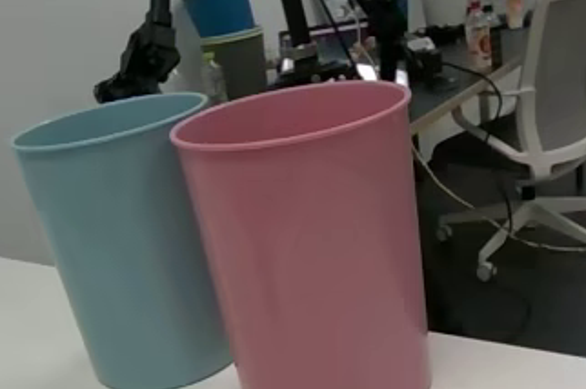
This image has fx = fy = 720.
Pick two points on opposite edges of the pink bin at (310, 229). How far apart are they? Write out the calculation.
Real size ≈ 14.0 cm
Opposite edges: (214, 280), (416, 246)
Size in the image = √((416 - 214)² + (280 - 246)²) = 205 px
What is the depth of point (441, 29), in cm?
276.9
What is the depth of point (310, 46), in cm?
110.1
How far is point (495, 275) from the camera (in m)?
2.599
